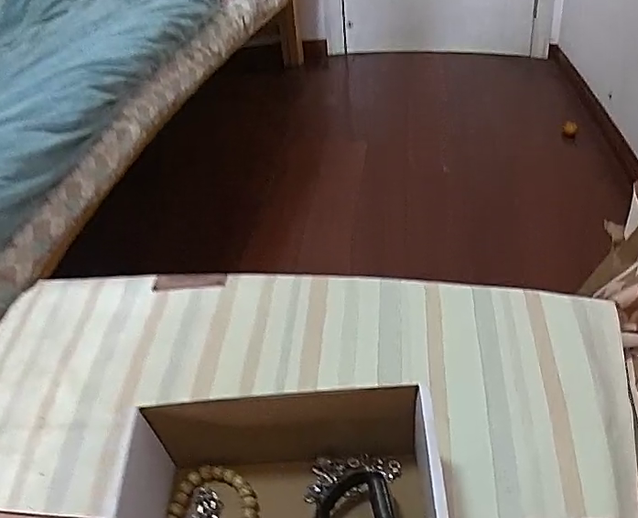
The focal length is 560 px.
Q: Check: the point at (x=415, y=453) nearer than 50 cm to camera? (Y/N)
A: Y
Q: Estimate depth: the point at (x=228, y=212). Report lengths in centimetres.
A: 146 cm
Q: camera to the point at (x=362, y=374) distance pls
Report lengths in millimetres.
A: 415 mm
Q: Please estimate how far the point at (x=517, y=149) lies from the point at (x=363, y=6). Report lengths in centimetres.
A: 110 cm
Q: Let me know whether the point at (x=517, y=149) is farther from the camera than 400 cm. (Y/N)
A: N
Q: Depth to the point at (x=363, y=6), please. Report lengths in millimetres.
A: 2276 mm
